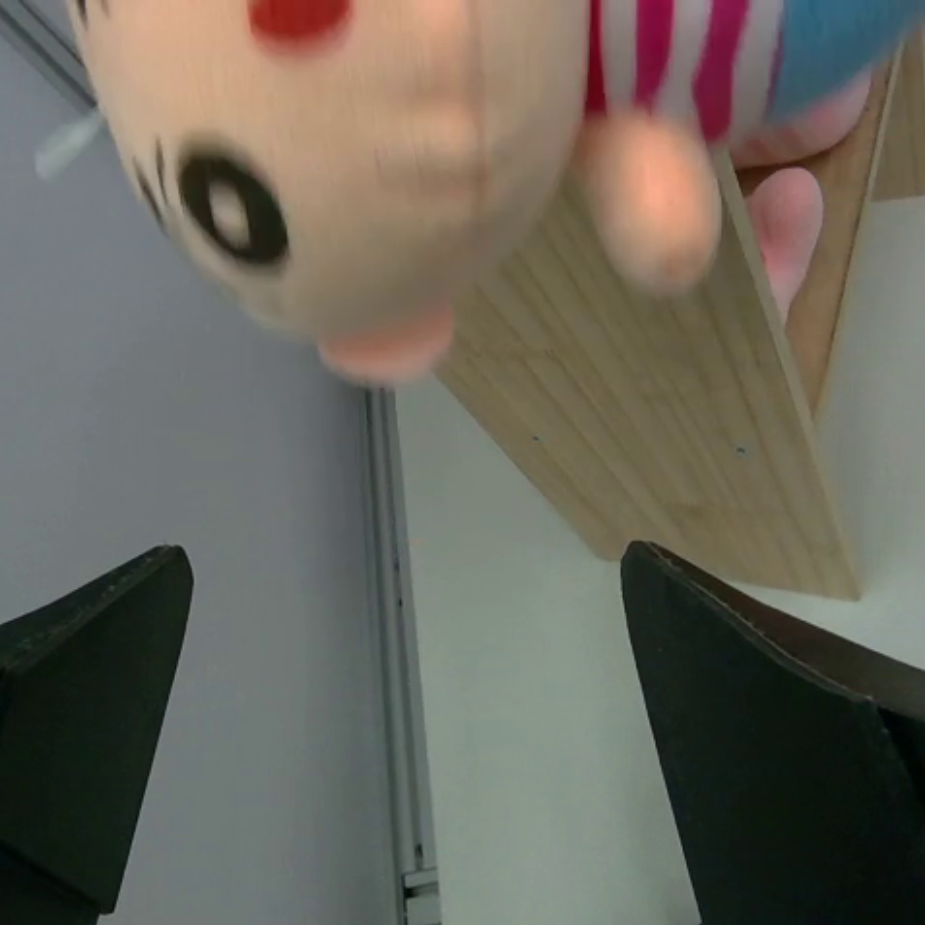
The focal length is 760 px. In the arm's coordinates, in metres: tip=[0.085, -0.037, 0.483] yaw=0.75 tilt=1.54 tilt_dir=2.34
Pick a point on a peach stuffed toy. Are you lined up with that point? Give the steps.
Peach stuffed toy: pixel (342, 156)
Spot straight below the gripper: (824, 895)
Error right in the image ≈ 0.030 m (as if seen from straight overhead; perspective puts the point's pixel left of the landing spot)
Error up in the image ≈ 0.029 m
Image right, in the arm's axes = (cos(yaw), sin(yaw)) = (cos(0.75), sin(0.75)) = (0.732, 0.682)
Image up, in the arm's axes = (-sin(yaw), cos(yaw)) = (-0.682, 0.732)
Move = error right × image right + error up × image up = 0.030 × (0.732, 0.682) + 0.029 × (-0.682, 0.732) = (0.002, 0.042) m
Target = tip + move = (0.085, -0.037) + (0.002, 0.042) = (0.087, 0.005) m
Length of the move = √(0.002² + 0.042²) = 0.042 m
Lined up (within 0.02 m)? 0.042 ≥ 0.02, so no
